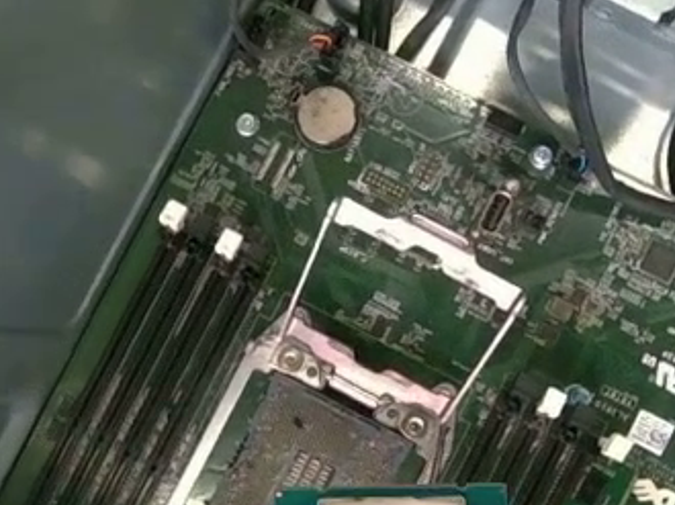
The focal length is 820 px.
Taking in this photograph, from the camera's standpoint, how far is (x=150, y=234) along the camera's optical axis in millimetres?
280

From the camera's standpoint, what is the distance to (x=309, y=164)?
11.04 inches

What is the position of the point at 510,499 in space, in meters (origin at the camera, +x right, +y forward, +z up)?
(0.057, 0.263, -0.082)

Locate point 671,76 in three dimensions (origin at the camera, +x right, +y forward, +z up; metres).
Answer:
(0.120, 0.292, 0.063)

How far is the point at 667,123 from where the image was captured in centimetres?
29.0

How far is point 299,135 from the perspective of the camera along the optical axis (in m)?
0.281

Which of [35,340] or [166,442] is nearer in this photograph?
[35,340]

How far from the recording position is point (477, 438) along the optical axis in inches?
10.42

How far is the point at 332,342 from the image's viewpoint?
261mm

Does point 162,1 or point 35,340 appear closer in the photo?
point 162,1

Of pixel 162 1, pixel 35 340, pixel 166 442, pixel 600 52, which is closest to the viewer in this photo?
pixel 162 1

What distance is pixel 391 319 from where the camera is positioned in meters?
0.273

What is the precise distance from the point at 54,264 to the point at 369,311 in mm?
102

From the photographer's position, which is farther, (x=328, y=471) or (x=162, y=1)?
(x=328, y=471)

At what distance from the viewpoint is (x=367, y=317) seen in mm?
273

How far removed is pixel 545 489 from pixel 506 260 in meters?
0.077

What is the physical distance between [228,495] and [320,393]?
4.6cm

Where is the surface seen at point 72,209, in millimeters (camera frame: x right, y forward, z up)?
(-74, 230, 12)

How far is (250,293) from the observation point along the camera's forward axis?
0.272 m

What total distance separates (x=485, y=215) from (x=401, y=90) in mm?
54

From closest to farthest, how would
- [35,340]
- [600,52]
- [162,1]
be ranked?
[162,1]
[35,340]
[600,52]

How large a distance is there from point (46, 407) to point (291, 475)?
87mm

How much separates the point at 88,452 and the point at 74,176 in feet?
0.326
